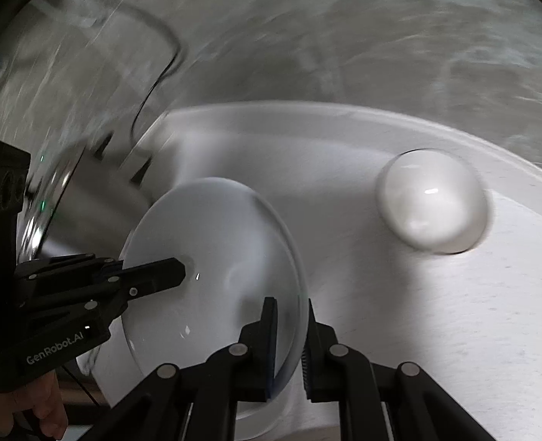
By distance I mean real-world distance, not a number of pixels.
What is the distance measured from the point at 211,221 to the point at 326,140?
0.250 m

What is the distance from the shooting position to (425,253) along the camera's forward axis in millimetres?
206

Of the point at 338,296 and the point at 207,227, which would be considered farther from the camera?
the point at 338,296

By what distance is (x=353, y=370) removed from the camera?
2.30 inches

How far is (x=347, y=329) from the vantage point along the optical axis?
202 mm

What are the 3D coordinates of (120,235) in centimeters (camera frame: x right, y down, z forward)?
(-23.5, 1.8, 31.0)

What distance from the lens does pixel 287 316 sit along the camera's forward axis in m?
0.114

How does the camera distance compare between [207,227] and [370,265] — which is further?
[370,265]

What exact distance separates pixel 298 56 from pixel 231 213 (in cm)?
26.0

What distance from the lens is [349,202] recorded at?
0.268 m

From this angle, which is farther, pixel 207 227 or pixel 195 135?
pixel 195 135

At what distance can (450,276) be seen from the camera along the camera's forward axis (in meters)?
0.183

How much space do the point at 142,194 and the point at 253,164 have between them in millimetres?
193

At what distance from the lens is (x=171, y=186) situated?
1.415 ft

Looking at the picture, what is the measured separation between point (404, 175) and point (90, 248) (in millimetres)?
447

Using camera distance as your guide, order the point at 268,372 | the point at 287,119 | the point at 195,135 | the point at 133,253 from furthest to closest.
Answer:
the point at 195,135 > the point at 287,119 > the point at 133,253 > the point at 268,372

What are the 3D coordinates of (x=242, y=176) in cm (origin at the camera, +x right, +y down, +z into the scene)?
(-4.5, -6.9, 36.2)

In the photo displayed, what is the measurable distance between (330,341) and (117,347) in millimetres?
425

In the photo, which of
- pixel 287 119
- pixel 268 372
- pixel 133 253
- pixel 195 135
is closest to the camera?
pixel 268 372

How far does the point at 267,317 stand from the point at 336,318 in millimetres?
145

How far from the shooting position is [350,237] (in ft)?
0.811

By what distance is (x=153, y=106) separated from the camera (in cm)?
48.5

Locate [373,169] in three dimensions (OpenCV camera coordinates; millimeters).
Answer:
(131, -69, 277)
